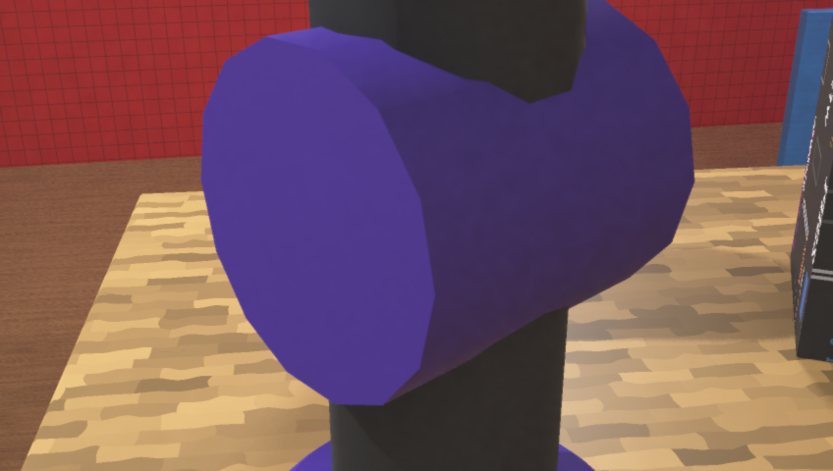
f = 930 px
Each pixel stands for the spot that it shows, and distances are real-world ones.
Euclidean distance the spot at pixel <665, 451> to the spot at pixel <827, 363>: 94 millimetres
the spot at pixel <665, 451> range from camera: 307 millimetres
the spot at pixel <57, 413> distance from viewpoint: 329 millimetres
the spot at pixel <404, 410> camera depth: 188 millimetres
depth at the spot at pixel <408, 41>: 158 millimetres
